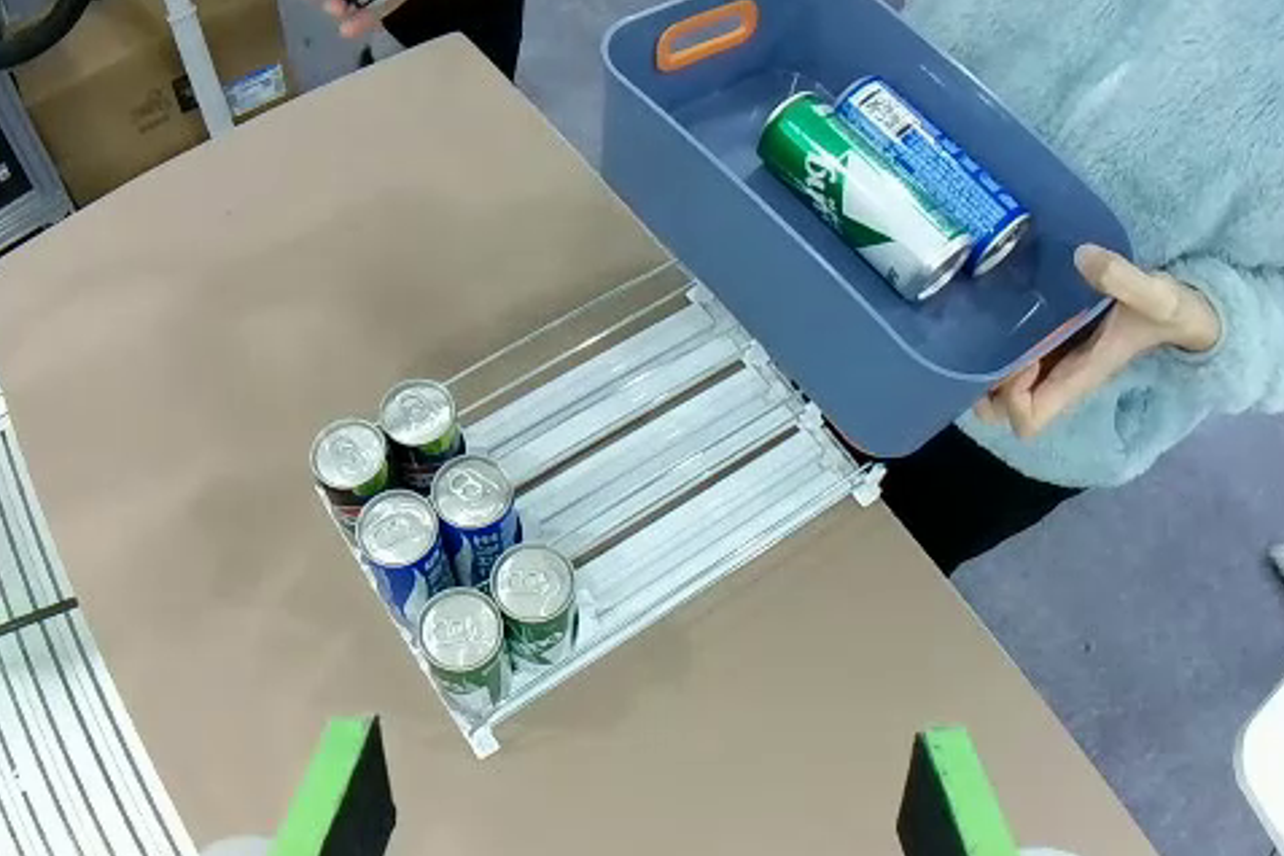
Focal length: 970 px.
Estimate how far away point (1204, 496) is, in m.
1.85
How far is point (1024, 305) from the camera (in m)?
0.55
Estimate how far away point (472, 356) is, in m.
0.81
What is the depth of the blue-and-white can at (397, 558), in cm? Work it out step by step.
True size ~ 4.6 cm
Edges: (373, 570), (439, 540)
Apparent size = sqrt((439 - 373)**2 + (570 - 540)**2) = 72 px
Depth = focal length * true size / apparent size = 970 * 4.6 / 72 = 62.0 cm
